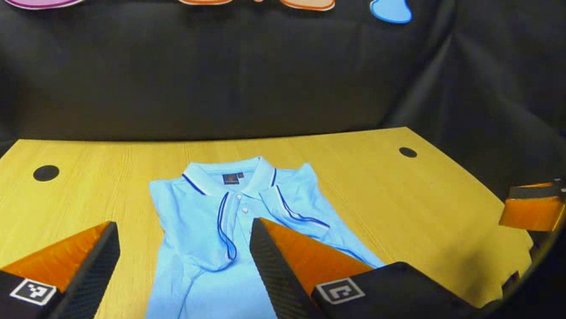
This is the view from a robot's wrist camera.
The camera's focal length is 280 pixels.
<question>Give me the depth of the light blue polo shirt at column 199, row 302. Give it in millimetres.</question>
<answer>Roughly 251 mm.</answer>
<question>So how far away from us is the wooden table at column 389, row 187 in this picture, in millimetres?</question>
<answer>Roughly 504 mm.</answer>
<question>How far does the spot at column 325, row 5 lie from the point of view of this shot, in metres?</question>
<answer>Roughly 0.465 m.</answer>
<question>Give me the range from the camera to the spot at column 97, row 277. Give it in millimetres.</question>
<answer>Roughly 89 mm.</answer>
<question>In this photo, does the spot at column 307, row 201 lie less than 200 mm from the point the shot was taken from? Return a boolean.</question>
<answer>False</answer>
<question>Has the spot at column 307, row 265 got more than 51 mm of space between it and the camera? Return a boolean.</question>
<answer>True</answer>
